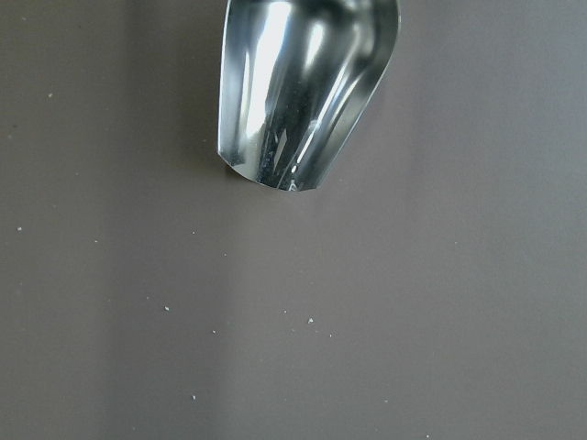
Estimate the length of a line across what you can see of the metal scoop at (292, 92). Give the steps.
Actual size ≈ 9.0 cm
Endpoints: (220, 90), (370, 96)
Size in the image = √((370 - 220)² + (96 - 90)²) = 150 px
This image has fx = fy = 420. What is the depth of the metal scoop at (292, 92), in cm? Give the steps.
Depth = focal length · actual size / size in the image = 420 · 9.0 / 150 = 25.2 cm
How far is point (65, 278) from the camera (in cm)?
30.3
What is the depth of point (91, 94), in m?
0.29
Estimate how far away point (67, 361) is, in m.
0.31
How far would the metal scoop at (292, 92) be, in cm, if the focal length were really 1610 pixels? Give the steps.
Depth = focal length · actual size / size in the image = 1610 · 9.0 / 150 = 96.6 cm
